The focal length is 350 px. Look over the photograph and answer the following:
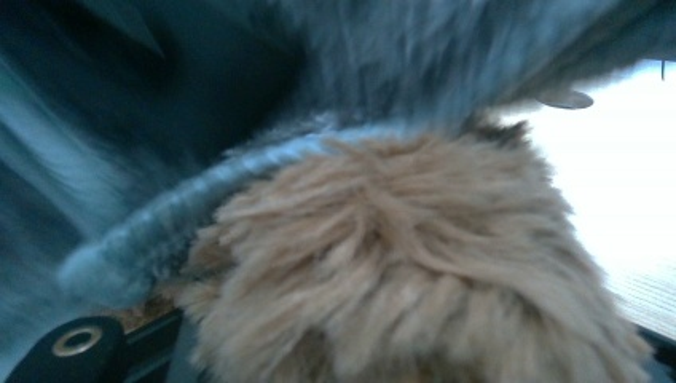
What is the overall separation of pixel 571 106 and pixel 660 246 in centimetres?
18.2

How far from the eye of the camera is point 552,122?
300 millimetres

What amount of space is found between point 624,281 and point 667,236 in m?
0.05

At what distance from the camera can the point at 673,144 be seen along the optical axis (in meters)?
0.26

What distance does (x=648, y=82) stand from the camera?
35.1cm

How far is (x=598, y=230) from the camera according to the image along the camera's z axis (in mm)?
195

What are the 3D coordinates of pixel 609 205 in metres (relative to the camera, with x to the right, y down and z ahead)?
(0.167, 0.009, 0.211)

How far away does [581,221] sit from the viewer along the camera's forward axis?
0.20 m

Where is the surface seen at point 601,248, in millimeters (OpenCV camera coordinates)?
(142, 31, 185)

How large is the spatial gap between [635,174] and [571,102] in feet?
0.40

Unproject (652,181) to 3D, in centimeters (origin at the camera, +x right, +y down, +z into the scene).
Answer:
(20.7, -0.7, 22.6)

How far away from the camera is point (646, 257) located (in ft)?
0.58

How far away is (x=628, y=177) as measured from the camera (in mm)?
230

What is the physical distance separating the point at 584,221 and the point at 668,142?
0.434ft

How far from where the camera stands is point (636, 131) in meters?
0.28

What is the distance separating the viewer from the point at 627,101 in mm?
320
